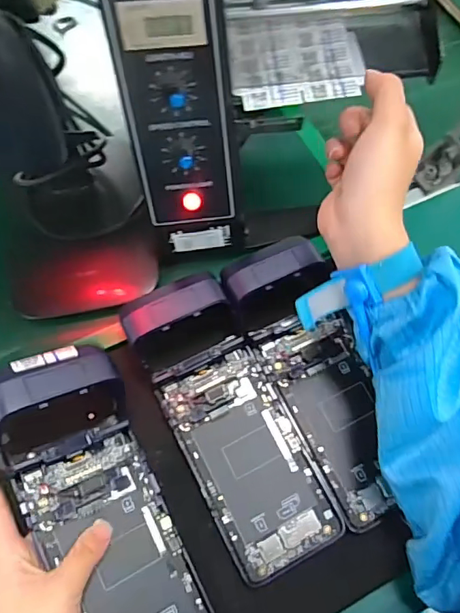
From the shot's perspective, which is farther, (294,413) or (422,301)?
(294,413)

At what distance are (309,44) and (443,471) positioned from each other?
0.30 meters

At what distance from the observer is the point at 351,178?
0.29 meters

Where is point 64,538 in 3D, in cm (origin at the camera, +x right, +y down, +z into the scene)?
(-10.2, 14.6, 32.1)

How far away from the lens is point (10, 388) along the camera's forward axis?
0.33 meters

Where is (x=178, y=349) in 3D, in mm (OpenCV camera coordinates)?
(-39, 36, 407)

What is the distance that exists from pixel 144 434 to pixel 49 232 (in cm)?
18.7

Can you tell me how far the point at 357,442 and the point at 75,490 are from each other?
200 millimetres

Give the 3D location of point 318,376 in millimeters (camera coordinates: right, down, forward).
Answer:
(72, 57, 389)

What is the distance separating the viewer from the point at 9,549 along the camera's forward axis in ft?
1.00

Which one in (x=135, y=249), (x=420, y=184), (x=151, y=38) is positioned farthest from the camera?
(x=420, y=184)

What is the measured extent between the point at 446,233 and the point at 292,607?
15.48 inches

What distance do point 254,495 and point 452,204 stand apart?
1.176 ft

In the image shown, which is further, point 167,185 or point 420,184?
point 420,184

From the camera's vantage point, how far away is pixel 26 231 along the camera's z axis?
437mm

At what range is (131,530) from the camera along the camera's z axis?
337 mm

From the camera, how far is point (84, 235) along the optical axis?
44.4 cm

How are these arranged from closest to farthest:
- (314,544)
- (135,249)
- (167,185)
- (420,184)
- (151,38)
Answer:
(151,38)
(314,544)
(167,185)
(135,249)
(420,184)

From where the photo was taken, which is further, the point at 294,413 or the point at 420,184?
the point at 420,184

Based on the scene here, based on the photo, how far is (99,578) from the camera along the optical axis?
0.32 metres

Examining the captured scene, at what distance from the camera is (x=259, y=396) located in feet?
1.26

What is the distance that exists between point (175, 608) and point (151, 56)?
34.9 cm

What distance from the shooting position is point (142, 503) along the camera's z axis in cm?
34.6
